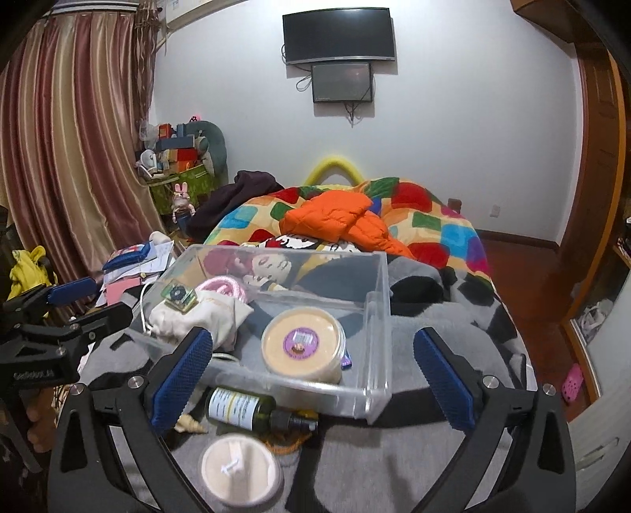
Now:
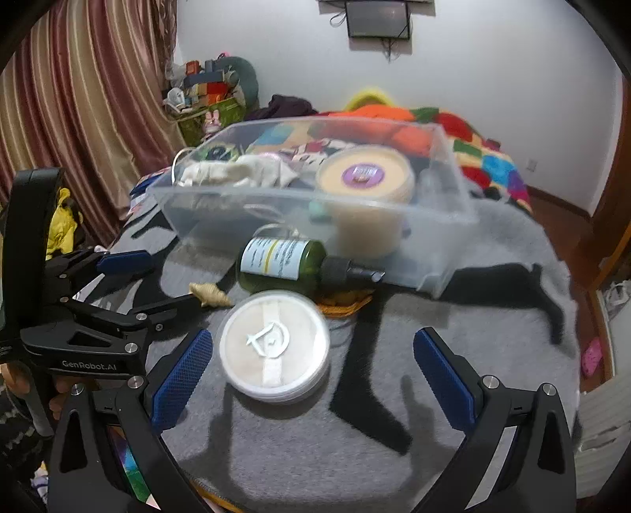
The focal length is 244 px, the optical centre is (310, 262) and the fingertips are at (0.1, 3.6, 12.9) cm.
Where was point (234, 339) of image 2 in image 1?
[211, 466]
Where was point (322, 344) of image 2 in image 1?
[273, 473]
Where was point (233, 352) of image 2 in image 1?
[212, 476]
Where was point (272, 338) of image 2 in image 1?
[238, 469]
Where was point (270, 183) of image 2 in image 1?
[226, 332]
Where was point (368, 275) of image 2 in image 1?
[306, 424]
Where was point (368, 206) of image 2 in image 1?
[302, 386]
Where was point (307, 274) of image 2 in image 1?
[260, 419]
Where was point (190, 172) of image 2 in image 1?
[156, 317]
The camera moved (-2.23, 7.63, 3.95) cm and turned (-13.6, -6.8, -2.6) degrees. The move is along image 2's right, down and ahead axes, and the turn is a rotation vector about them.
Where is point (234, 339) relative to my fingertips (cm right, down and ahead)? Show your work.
In image 1: (211, 466)
Lens distortion: too large to triangulate
Estimated depth ≈ 12.8 cm
Right of the camera ≈ -4.3 cm
Down from the camera ≈ 4.3 cm
From the fingertips = (right, down, depth) - fingertips = (-4.3, 4.3, 12.8) - (0.1, 3.6, 12.9) = (-4.4, 0.7, -0.1) cm
Would closing now pinch that exact spot? maybe
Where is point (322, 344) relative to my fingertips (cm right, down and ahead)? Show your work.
In image 1: (273, 473)
Lens distortion: too large to triangulate
Estimated depth ≈ 12.1 cm
Right of the camera = (x - centre x) * depth / focal length = (322 - 310) * 12.1 / 244 = 0.6 cm
Down from the camera = (y - centre y) * depth / focal length = (344 - 262) * 12.1 / 244 = 4.1 cm
From the fingertips = (right, down, depth) - fingertips = (0.6, 4.1, 12.1) - (0.1, 3.6, 12.9) = (0.5, 0.5, -0.8) cm
Would closing now pinch that exact spot? yes
